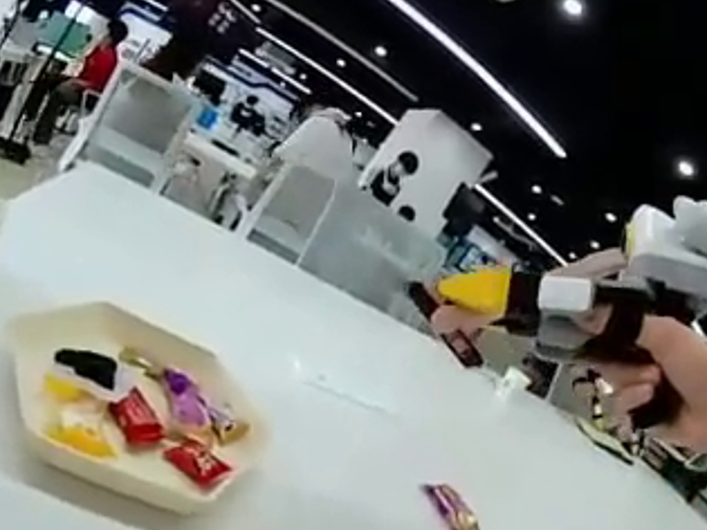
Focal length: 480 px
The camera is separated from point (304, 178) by one hundred ninety-eight centimetres.
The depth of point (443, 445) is sixty-two centimetres.
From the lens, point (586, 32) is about two hundred eighty-nine centimetres away.
